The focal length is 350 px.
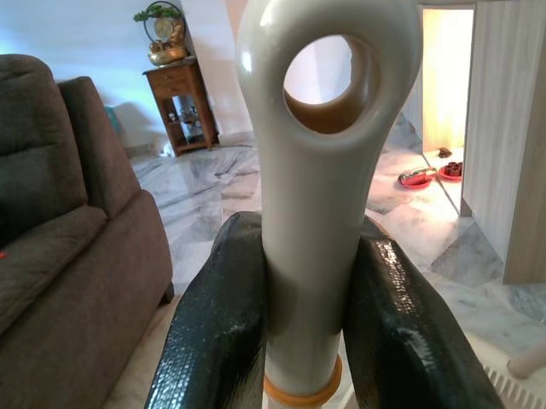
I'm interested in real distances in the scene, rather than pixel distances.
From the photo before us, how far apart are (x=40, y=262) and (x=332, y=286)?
0.917m

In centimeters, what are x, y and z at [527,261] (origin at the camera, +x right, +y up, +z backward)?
(72.6, -17.1, -101.4)

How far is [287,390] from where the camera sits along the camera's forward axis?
0.292 ft

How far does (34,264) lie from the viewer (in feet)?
2.584

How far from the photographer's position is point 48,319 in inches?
31.34

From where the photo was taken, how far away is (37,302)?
789 mm

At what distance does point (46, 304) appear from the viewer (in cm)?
79.6

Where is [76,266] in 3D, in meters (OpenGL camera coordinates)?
(-0.489, -0.154, -0.838)

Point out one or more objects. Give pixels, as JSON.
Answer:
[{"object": "brush handle", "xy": [329, 127]}]

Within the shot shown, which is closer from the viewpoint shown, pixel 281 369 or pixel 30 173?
pixel 281 369

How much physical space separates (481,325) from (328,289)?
1089mm

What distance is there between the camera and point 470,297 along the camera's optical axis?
1046mm

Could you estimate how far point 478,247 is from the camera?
4.011 feet

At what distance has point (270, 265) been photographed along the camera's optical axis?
0.237ft

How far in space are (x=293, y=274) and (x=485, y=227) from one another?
1.289 meters

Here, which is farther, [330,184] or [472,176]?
[472,176]

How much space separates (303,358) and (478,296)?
1.155m
